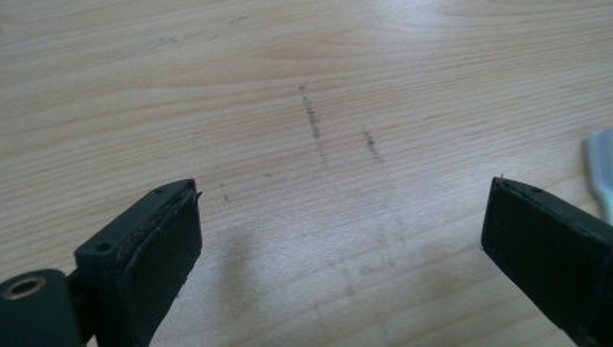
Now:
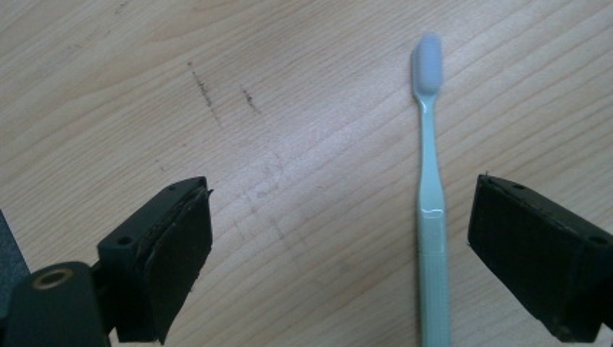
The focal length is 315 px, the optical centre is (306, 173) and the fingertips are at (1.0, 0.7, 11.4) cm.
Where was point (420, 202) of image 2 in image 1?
out of view
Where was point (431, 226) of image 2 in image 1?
out of view
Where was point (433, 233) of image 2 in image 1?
out of view
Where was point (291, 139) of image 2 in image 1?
[421, 204]
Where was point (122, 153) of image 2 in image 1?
[176, 164]
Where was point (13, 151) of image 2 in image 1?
[29, 124]
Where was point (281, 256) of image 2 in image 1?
out of view
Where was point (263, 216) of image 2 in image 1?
[365, 304]
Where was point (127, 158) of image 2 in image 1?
[182, 171]
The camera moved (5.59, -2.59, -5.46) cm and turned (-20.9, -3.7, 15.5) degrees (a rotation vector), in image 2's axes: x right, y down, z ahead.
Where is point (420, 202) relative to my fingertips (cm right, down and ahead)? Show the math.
Same point in image 1: out of view, so can't triangulate
Estimated depth ≈ 15.0 cm
Right of the camera = (x - centre x) * depth / focal length = (420 - 306) * 15.0 / 315 = 5.4 cm
Down from the camera = (y - centre y) * depth / focal length = (202 - 173) * 15.0 / 315 = 1.4 cm
From the fingertips = (right, down, depth) - fingertips = (5.4, 1.4, 15.0) - (1.0, 0.7, 11.4) = (4.4, 0.7, 3.6) cm
Between the fingers? no
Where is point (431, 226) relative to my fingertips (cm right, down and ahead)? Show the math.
Same point in image 1: out of view, so can't triangulate
Estimated depth ≈ 14.8 cm
Right of the camera = (x - centre x) * depth / focal length = (431 - 306) * 14.8 / 315 = 5.9 cm
Down from the camera = (y - centre y) * depth / focal length = (226 - 173) * 14.8 / 315 = 2.5 cm
From the fingertips = (right, down, depth) - fingertips = (5.9, 2.5, 14.8) - (1.0, 0.7, 11.4) = (4.9, 1.8, 3.4) cm
Between the fingers? no
